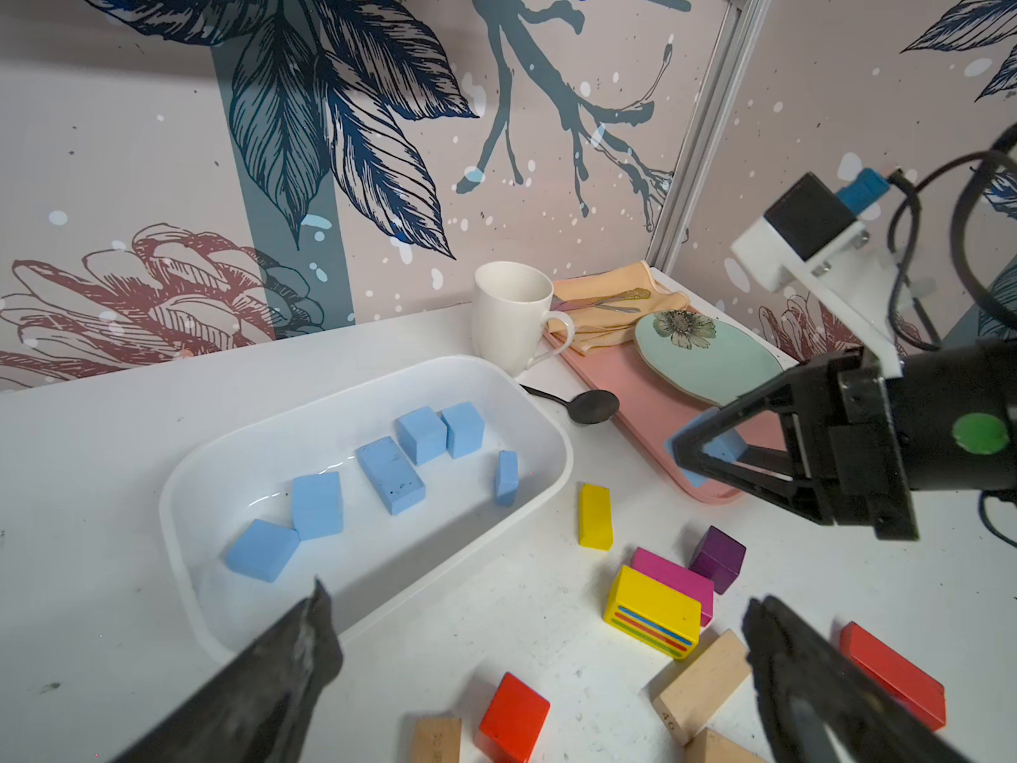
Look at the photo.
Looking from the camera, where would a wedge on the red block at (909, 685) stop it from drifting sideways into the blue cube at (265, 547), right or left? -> Left.
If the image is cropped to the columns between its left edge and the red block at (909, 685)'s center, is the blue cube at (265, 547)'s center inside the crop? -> Yes.
